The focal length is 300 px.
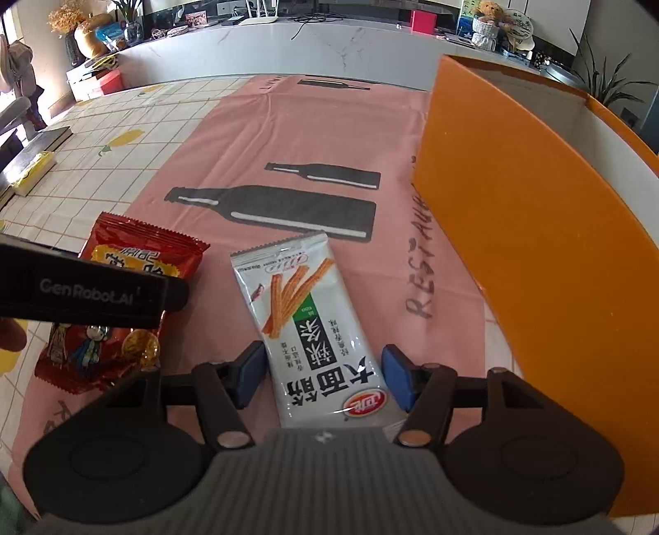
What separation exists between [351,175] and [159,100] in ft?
1.150

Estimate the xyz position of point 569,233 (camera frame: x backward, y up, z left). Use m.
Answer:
(-0.109, 0.020, -0.113)

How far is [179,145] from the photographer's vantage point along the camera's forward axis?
0.937 ft

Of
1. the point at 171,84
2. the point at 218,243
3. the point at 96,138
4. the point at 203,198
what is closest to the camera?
the point at 218,243

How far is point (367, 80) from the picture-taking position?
4.461ft

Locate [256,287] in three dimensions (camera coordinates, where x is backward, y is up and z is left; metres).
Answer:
(-0.166, -0.005, 0.037)

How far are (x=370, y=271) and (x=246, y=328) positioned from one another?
8.5 cm

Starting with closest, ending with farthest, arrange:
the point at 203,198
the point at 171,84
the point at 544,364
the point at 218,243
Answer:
the point at 544,364
the point at 218,243
the point at 203,198
the point at 171,84

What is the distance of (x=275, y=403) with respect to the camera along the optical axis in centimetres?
14.8

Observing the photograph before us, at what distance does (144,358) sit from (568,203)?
21.8 cm

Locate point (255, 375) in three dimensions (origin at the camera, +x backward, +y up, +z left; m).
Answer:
(-0.121, -0.041, 0.028)

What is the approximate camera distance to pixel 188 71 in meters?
1.411

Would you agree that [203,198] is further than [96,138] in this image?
No

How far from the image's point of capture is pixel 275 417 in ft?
0.472

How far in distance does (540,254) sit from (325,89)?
1.140 ft

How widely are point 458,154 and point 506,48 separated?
1.697m

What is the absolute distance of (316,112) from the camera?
0.314m

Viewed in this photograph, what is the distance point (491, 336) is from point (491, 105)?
13.8 cm

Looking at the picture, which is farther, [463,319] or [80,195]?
[80,195]

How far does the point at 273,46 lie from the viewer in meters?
1.261

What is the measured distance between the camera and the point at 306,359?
0.151 meters

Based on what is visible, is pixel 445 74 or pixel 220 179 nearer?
pixel 445 74

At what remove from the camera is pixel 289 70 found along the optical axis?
4.503 feet
